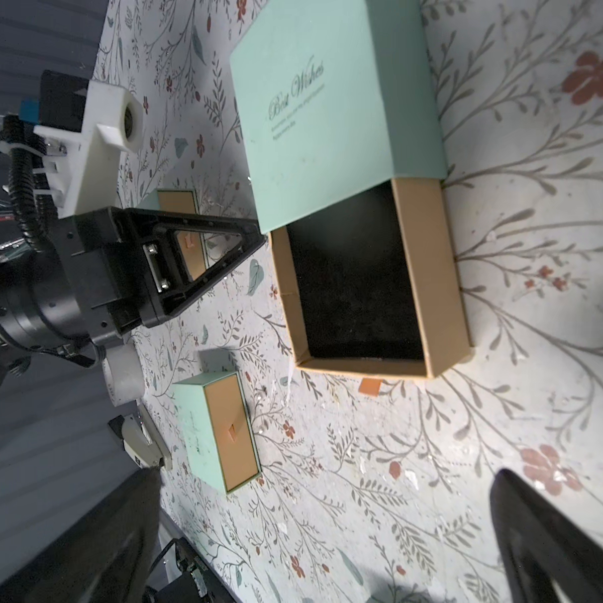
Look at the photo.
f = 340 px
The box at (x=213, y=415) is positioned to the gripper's left.
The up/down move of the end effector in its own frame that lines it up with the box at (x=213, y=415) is 0.130 m down.
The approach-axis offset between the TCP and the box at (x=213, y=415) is 0.156 m.
